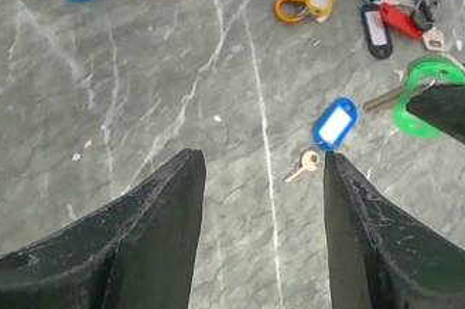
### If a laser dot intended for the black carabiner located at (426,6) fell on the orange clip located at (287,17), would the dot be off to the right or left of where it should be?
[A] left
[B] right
A

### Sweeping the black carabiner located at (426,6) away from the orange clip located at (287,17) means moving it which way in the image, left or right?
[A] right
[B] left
A

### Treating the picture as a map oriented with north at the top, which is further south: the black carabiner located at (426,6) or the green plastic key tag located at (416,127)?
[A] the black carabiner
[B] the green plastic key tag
B

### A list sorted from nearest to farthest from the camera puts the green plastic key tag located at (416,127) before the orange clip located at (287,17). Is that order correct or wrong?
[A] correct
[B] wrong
A

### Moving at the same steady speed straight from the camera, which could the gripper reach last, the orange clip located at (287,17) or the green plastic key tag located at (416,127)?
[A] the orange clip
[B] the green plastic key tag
A

